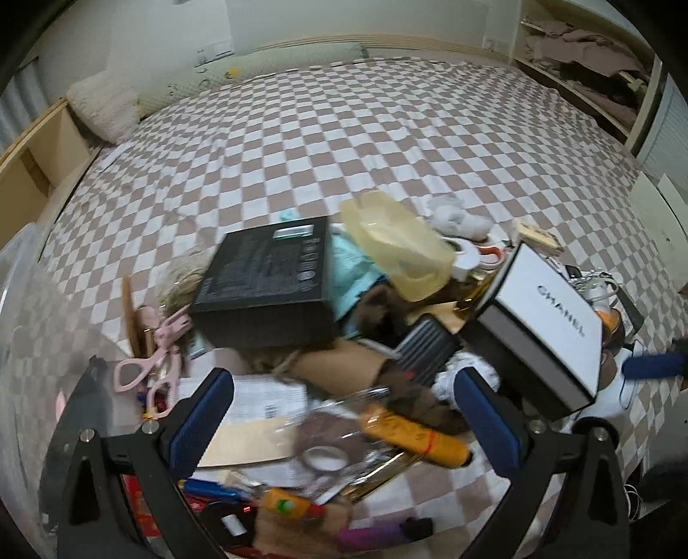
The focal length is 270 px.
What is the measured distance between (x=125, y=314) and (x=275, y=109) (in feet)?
1.785

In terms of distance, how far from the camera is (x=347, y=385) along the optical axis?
0.565 feet

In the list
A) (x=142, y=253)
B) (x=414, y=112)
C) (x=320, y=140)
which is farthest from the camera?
(x=414, y=112)

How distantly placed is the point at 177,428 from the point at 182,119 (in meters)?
0.835

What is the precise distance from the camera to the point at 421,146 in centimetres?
39.2

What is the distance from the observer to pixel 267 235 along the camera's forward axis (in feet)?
0.656

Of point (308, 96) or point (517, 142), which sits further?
point (308, 96)

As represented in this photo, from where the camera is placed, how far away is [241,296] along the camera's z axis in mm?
159

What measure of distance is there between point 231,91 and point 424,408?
0.948 m

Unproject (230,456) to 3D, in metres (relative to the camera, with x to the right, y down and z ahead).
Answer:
(-0.087, 0.128, 0.166)

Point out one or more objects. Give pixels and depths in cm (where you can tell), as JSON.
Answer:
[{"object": "black box", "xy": [267, 284], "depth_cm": 16.3}, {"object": "yellow translucent tub", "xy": [396, 245], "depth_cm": 20.8}, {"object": "orange tube", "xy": [413, 434], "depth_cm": 17.3}, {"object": "white CHANEL box", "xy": [546, 318], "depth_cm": 13.3}, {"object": "clear plastic container wall", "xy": [22, 310]}, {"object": "checkered bedspread", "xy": [344, 129], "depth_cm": 42.4}]

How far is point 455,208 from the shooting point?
0.269m

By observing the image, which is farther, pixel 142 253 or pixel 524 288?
pixel 142 253

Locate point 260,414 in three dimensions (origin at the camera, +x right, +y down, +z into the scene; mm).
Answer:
(-67, 100, 196)

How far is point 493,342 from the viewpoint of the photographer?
0.147 m

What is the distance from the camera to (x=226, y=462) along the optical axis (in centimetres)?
16.4

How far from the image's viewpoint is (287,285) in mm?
160

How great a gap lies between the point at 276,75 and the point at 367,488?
102.8 cm
